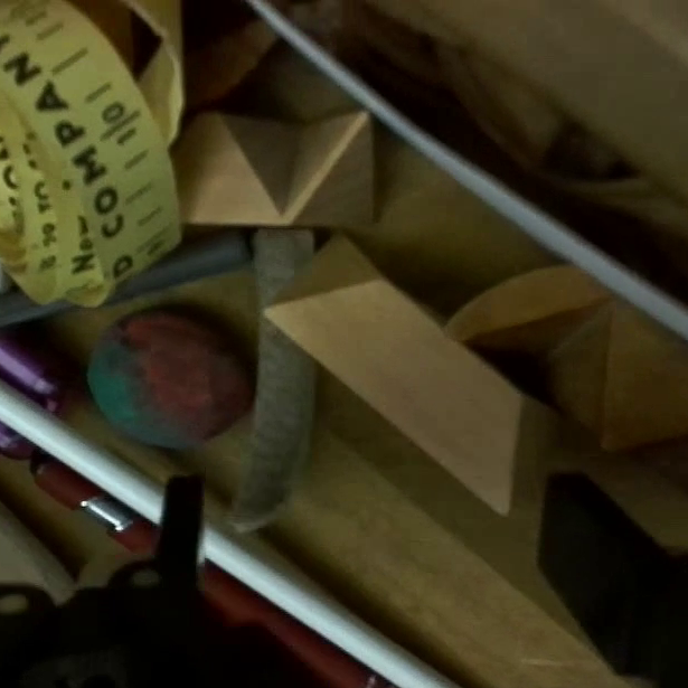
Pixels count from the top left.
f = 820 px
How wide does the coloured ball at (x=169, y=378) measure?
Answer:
0.036 meters.
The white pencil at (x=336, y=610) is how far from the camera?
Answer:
0.189 meters.
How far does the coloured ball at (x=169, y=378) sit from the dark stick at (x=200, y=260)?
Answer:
0.026 meters.
